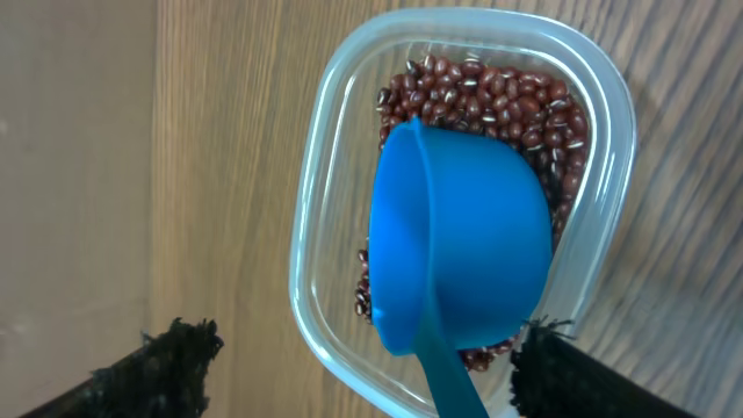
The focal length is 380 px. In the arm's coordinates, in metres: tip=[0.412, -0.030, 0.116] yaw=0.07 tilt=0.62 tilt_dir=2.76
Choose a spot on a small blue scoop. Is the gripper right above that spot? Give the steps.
Small blue scoop: pixel (460, 230)
Where the gripper would land: (498, 241)
Offset right in the picture ~ 0.013 m (measured in the arm's xy plane; from this camera angle, the point appears left of the landing spot)
Offset up in the picture ~ 0.026 m
Picture right, in the arm's axes = (cos(yaw), sin(yaw)) = (cos(0.07), sin(0.07)) = (0.998, 0.070)
Picture up, in the arm's axes = (-sin(yaw), cos(yaw)) = (-0.070, 0.998)
Move = offset right * picture right + offset up * picture up = 0.013 * (0.998, 0.070) + 0.026 * (-0.070, 0.998) = (0.011, 0.027) m
New position = tip + move = (0.412, -0.030) + (0.011, 0.027) = (0.423, -0.003) m
Distance to move = sqrt(0.011**2 + 0.027**2) = 0.029 m
Lined up (within 0.02 m)? 0.029 >= 0.02, so no
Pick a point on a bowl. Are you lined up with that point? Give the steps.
Bowl: pixel (525, 41)
Where the gripper would land: (498, 241)
Offset right in the picture ~ 0.021 m
Offset up in the picture ~ 0.082 m
Picture right, in the arm's axes = (cos(yaw), sin(yaw)) = (cos(0.07), sin(0.07)) = (0.998, 0.070)
Picture up, in the arm's axes = (-sin(yaw), cos(yaw)) = (-0.070, 0.998)
Move = offset right * picture right + offset up * picture up = 0.021 * (0.998, 0.070) + 0.082 * (-0.070, 0.998) = (0.015, 0.083) m
New position = tip + move = (0.412, -0.030) + (0.015, 0.083) = (0.427, 0.053) m
Distance to move = sqrt(0.015**2 + 0.083**2) = 0.084 m
Lined up (within 0.02 m)? 0.084 >= 0.02, so no
